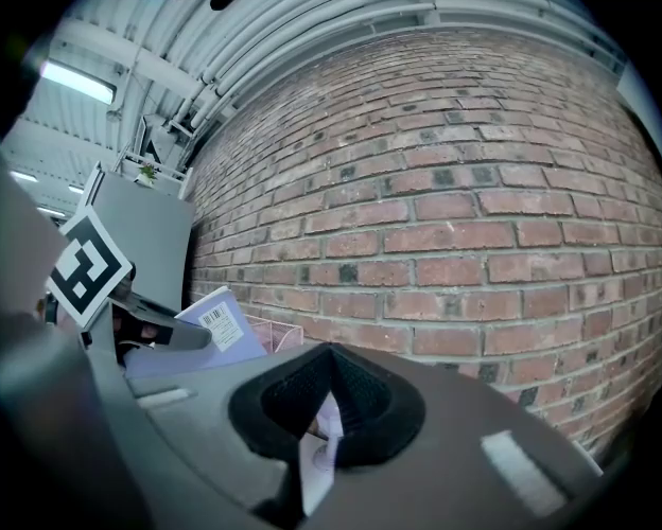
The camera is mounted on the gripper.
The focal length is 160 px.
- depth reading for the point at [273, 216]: 436 mm
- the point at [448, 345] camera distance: 212 mm
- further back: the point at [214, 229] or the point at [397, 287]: the point at [214, 229]
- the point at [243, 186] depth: 558 mm
